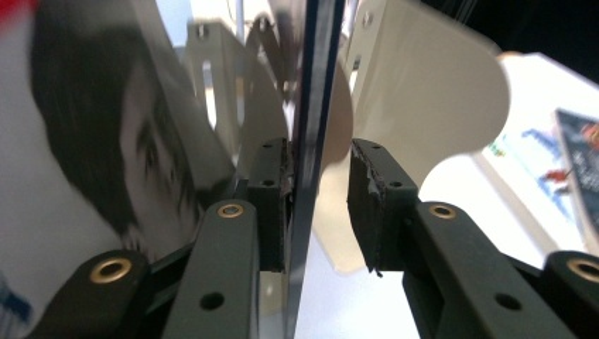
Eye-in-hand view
If I'm looking through this camera, how far away is the spot at <238, 119>? 266 millimeters
Please report the distance between the lens and the spot at <321, 314>. 230 millimeters
What's the depth to the spot at <516, 36>? 1408 millimeters
Say the depth of the spot at <564, 74>. 552 millimeters
Checking: how far is the spot at <564, 74> from the spot at <473, 208>? 439 millimeters
In this image, is the spot at <476, 61> over 300 millimeters away from the camera? Yes or no? no
Please report the distance between the lens and the spot at <473, 208>. 316 millimeters
